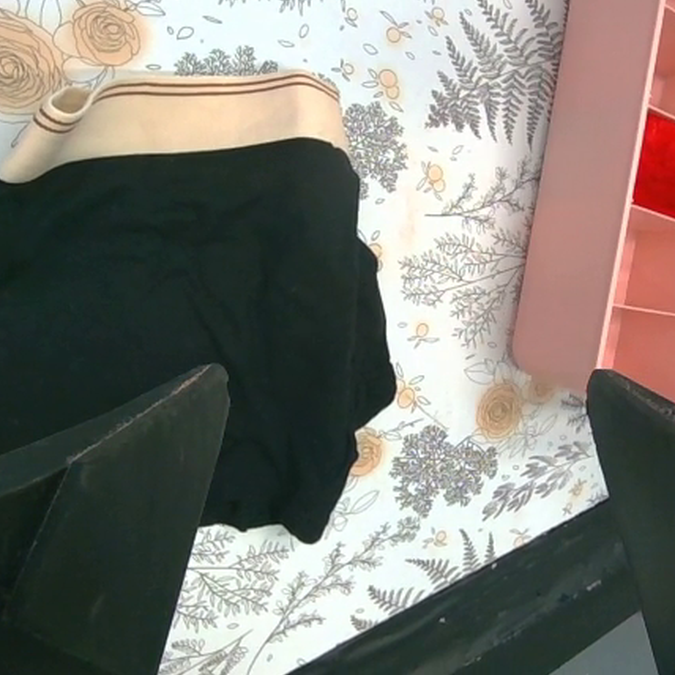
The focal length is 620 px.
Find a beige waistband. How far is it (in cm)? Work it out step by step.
Pixel: (149, 114)
Endpoints: (23, 134), (338, 102)
Apparent size = sqrt((338 - 23)**2 + (134 - 102)**2) = 317 px
Actual size ~ 13.8 cm
Distance from the camera = focal length * actual size / apparent size = 620 * 13.8 / 317 = 27.0 cm
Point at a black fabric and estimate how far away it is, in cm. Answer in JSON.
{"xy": [117, 275], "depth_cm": 27.0}
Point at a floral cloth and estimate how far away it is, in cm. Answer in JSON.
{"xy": [432, 19], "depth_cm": 35.2}
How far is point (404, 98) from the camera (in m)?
0.349
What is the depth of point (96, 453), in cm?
9.0
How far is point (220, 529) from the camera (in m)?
0.322
